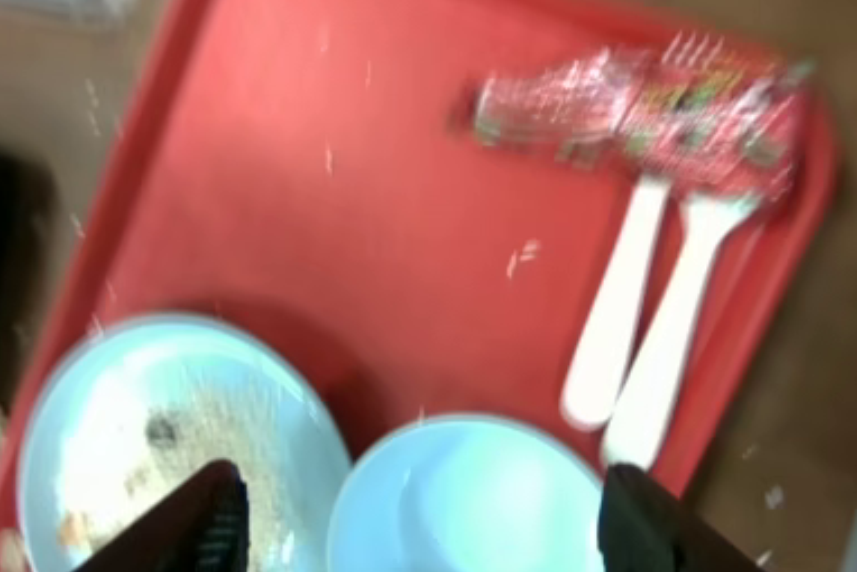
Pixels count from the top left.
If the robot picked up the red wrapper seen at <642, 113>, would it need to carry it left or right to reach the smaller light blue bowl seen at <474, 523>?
left
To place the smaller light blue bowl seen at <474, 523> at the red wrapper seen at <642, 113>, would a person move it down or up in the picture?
up
